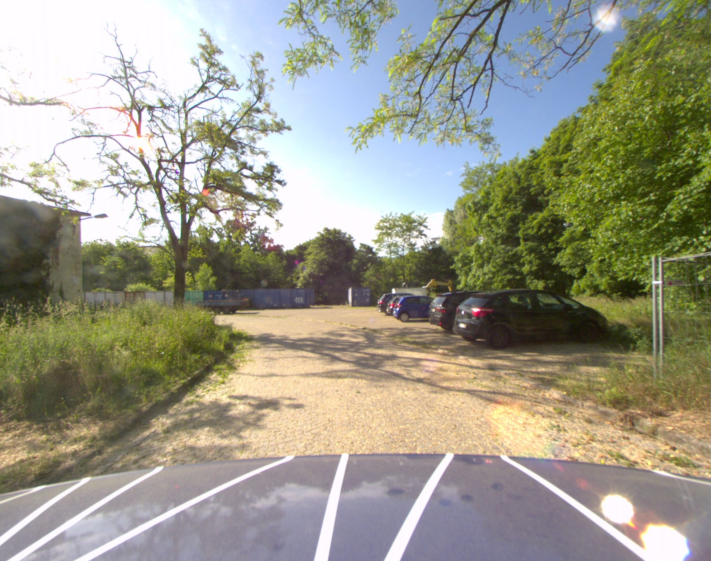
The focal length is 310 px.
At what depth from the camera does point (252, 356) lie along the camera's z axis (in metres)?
9.12

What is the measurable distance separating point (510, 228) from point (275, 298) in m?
27.6

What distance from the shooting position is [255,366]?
7764 millimetres

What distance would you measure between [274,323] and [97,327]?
12.7m

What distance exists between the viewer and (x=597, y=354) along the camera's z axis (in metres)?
7.92

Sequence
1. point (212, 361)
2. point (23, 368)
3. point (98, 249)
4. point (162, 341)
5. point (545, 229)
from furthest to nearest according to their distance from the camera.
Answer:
point (98, 249) > point (545, 229) > point (212, 361) > point (162, 341) > point (23, 368)

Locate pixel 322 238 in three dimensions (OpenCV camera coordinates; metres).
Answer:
(-5.90, -7.20, 54.17)

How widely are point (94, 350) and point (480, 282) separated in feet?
108

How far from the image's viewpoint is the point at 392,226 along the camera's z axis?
54676 mm

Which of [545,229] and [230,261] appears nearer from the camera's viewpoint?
[545,229]

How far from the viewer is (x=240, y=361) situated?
8275mm

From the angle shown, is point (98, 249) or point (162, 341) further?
point (98, 249)

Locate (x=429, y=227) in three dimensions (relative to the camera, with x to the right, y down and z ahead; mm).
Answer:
(12433, -8799, 53914)

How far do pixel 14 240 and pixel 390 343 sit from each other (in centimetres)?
1471

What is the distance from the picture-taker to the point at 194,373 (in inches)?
252

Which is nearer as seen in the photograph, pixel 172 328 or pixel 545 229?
pixel 172 328

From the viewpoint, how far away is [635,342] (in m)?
8.03

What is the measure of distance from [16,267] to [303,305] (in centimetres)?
2916

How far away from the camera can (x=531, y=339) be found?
870cm

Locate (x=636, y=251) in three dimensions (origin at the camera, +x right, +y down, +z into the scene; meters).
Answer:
(12.28, -1.22, 14.12)

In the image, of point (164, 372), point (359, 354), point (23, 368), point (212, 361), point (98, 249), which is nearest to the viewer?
point (23, 368)

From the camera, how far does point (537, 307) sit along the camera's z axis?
346 inches

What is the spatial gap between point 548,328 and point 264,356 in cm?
809
